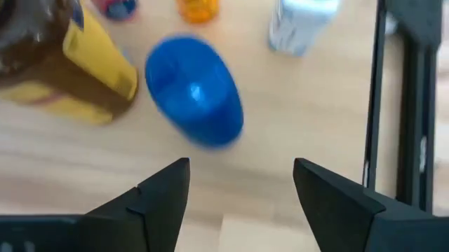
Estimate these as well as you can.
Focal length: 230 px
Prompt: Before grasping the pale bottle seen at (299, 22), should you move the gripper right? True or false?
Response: true

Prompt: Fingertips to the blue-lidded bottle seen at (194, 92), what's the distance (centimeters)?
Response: 4.2 cm

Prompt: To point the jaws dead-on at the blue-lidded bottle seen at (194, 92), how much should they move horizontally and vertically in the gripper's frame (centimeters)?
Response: left 2.4 cm / up 3.4 cm

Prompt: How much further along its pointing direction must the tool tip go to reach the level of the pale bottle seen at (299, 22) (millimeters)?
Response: 83 mm

